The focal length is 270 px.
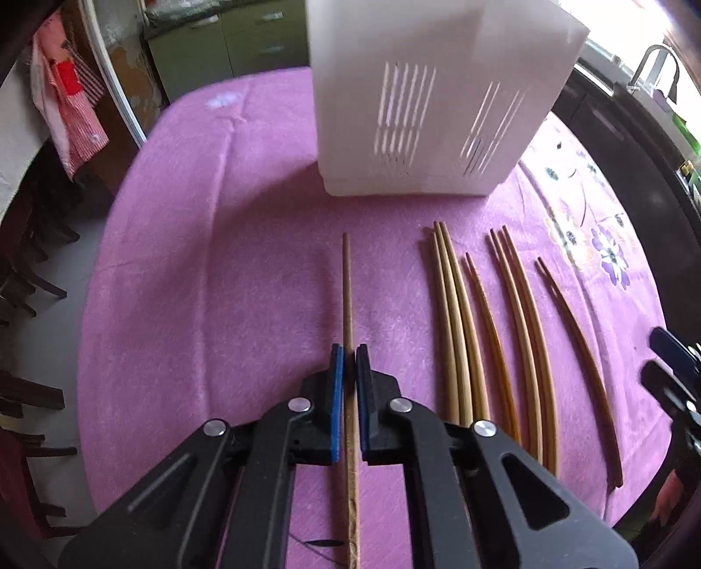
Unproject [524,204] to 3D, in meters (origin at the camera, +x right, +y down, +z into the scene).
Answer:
(0.147, -0.069, 0.182)

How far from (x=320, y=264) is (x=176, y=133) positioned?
23.3cm

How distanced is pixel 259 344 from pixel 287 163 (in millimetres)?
134

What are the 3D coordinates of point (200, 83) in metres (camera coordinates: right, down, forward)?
(-0.829, -1.149, 1.020)

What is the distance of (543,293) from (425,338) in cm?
9.8

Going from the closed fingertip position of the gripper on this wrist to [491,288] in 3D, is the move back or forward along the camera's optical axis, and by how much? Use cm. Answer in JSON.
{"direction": "forward", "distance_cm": 2.0}

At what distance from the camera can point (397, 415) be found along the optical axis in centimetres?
7.6

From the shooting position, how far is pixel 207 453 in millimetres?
56

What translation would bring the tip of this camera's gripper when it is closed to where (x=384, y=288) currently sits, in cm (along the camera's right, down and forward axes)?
(2.0, -3.4, 1.8)

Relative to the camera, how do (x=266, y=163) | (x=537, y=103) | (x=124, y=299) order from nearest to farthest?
(x=537, y=103), (x=124, y=299), (x=266, y=163)

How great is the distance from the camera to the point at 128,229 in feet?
0.529

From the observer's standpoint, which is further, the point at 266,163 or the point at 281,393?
the point at 266,163

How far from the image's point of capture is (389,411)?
78 millimetres

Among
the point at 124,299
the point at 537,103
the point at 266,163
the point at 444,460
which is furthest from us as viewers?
the point at 266,163

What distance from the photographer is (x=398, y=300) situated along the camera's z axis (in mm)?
146

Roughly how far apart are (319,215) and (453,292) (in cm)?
9.4

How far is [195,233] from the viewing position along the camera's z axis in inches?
6.27

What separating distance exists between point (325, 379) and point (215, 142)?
0.224m

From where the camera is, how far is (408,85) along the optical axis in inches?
3.73

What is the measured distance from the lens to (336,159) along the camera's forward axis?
0.459 feet

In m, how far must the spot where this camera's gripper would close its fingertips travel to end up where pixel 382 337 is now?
0.021

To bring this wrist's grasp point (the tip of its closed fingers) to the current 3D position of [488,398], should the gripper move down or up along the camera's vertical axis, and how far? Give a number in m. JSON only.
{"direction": "down", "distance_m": 0.027}

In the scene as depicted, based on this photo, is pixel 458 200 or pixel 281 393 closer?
pixel 281 393

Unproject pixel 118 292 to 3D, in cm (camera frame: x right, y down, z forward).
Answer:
(-16.4, 0.4, 14.0)

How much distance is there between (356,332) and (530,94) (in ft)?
0.535

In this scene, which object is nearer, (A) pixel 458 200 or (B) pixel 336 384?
(B) pixel 336 384

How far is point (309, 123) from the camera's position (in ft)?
0.681
